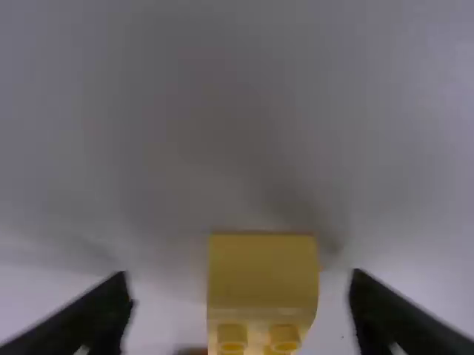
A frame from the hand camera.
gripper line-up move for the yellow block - Right 0.7 centimeters, up 1.2 centimeters.
